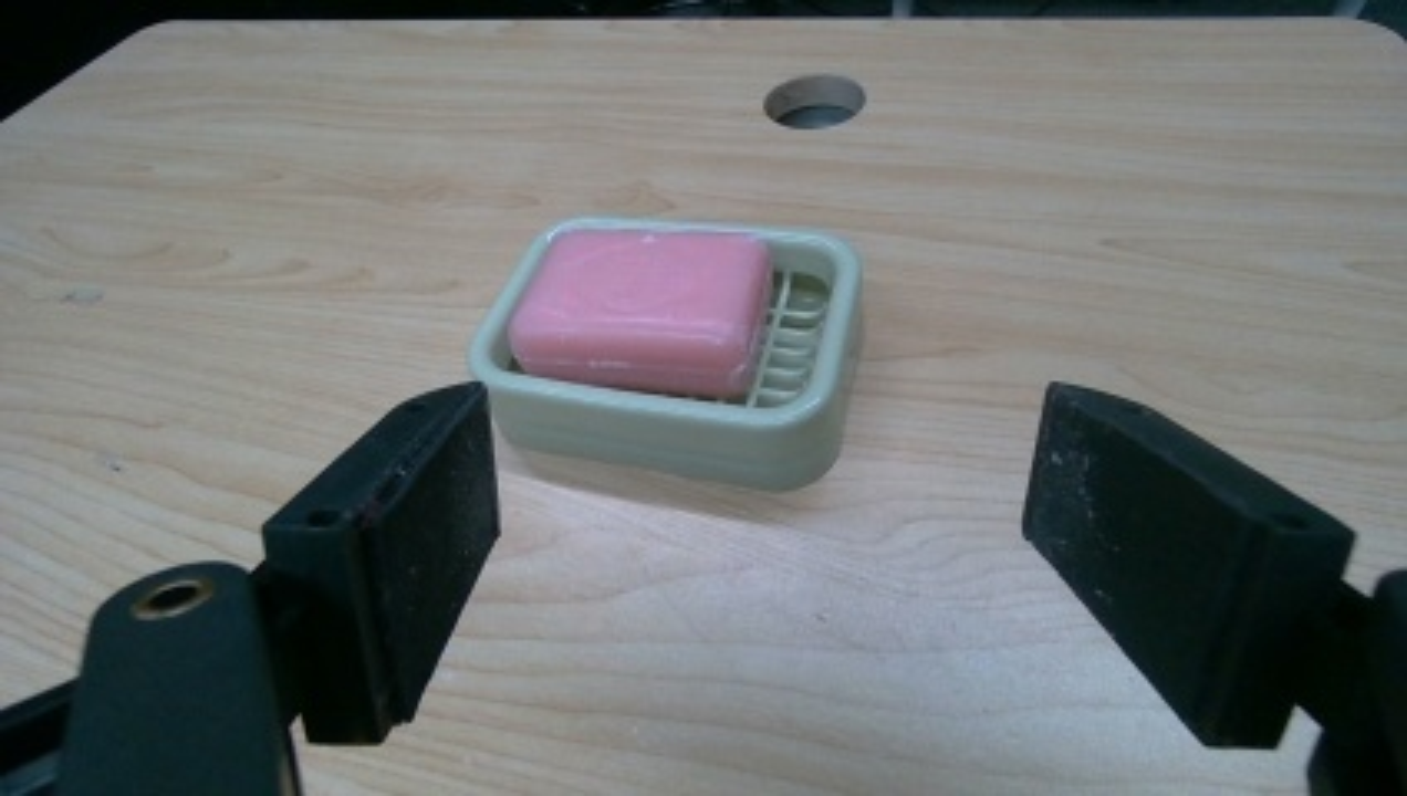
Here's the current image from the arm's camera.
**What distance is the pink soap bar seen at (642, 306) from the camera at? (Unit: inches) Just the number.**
8.7

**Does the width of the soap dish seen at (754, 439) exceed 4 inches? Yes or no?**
no

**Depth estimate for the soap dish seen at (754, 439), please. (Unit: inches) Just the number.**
8.2

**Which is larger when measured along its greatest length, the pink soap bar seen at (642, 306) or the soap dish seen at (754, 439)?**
soap dish

